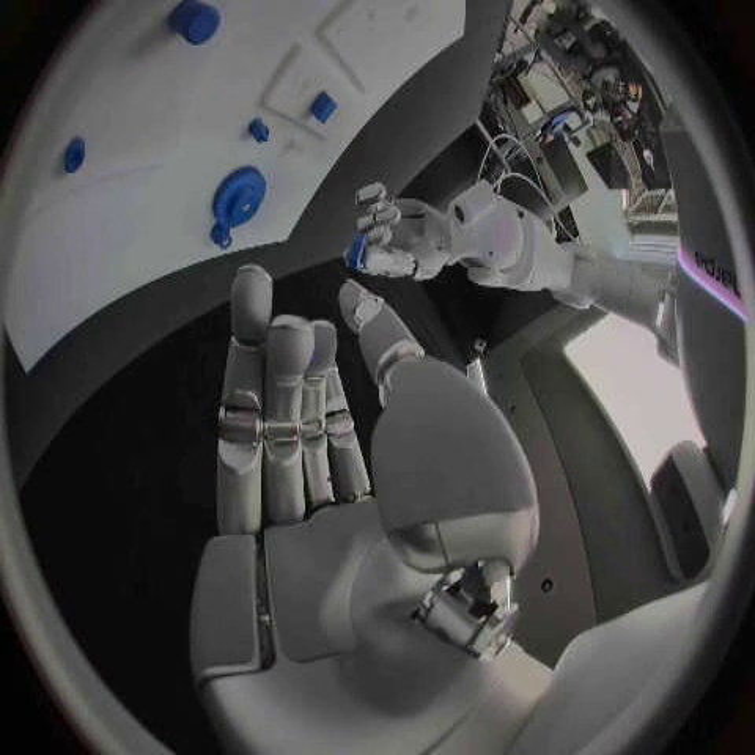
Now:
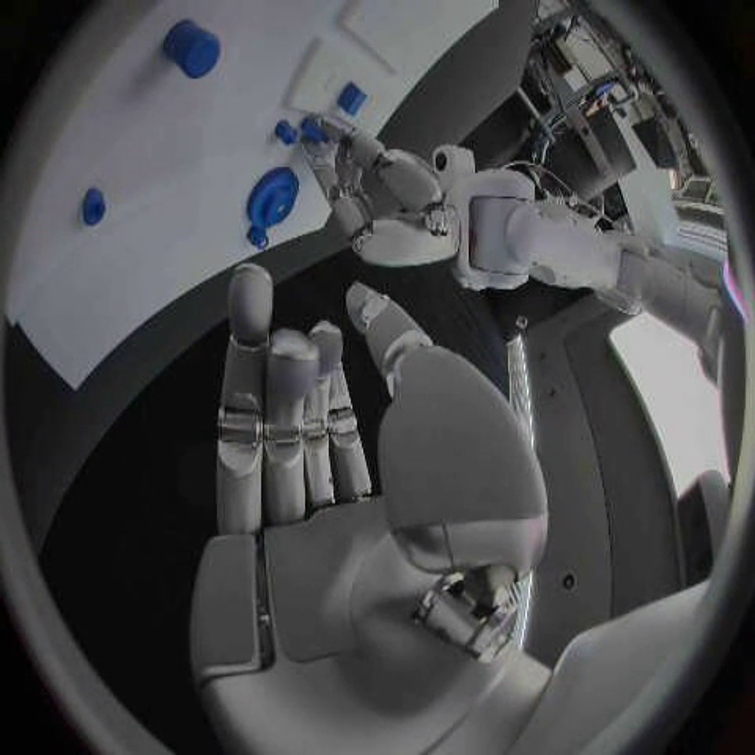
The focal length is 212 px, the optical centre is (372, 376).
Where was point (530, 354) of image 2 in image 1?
[490, 375]
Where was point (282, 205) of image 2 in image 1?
[247, 204]
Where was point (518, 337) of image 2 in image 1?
[477, 360]
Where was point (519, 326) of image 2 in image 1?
[478, 349]
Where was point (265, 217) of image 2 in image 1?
[229, 216]
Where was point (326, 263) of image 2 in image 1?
[288, 285]
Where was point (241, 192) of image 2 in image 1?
[209, 185]
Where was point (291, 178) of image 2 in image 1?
[259, 178]
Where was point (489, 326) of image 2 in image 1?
[450, 350]
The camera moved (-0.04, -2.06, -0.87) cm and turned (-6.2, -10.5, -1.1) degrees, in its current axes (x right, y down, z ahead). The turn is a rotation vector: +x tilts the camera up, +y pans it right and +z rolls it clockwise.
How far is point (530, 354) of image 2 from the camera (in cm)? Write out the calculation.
In image 1: (490, 375)
Lens distortion: too large to triangulate
Depth ≈ 229.2 cm
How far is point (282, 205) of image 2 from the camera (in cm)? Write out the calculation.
In image 1: (247, 204)
Lens distortion: too large to triangulate
Depth ≈ 18.1 cm
